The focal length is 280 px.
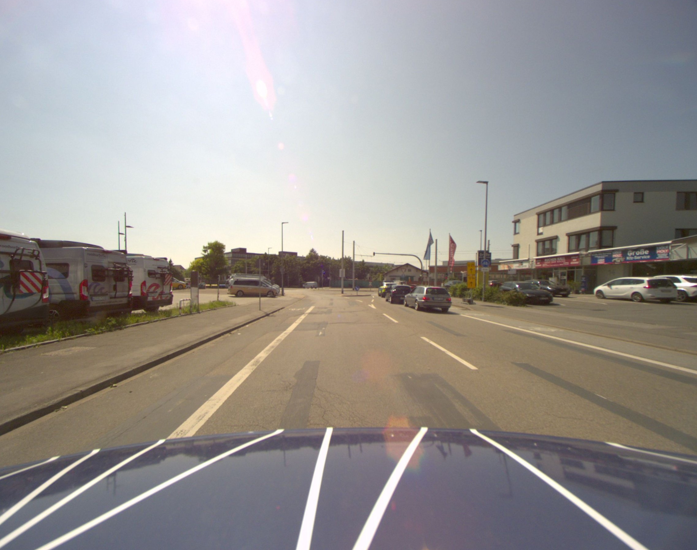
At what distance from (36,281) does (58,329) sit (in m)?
1.44

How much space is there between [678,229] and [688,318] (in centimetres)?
2311

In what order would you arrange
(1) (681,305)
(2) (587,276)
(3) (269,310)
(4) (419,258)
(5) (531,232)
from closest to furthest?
1. (3) (269,310)
2. (1) (681,305)
3. (2) (587,276)
4. (5) (531,232)
5. (4) (419,258)

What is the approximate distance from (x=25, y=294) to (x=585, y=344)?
14837 millimetres

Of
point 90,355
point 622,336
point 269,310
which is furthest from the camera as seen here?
point 269,310

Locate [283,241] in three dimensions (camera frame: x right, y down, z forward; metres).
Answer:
(-8.31, -4.14, 34.62)

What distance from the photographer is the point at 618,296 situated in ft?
69.1

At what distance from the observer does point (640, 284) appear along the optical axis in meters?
19.8

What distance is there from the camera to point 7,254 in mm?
5976

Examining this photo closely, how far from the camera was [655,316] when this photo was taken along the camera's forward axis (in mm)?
14302

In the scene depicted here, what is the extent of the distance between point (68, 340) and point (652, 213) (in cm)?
4264

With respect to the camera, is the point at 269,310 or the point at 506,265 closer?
the point at 269,310

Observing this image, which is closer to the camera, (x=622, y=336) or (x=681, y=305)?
(x=622, y=336)

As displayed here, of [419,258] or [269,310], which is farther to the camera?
[419,258]

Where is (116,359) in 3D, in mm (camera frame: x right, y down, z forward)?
(-5062, 1830, 5650)

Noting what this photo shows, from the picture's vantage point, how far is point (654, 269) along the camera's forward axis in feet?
95.0

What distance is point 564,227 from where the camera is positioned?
109 ft

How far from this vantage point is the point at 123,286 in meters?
9.31

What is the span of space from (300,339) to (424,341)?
3.64m

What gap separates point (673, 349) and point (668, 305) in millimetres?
15776

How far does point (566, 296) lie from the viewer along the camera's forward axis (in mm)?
24476

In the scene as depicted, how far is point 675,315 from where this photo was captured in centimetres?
1441

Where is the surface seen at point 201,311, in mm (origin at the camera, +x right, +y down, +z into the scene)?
(-7543, 1874, 13654)
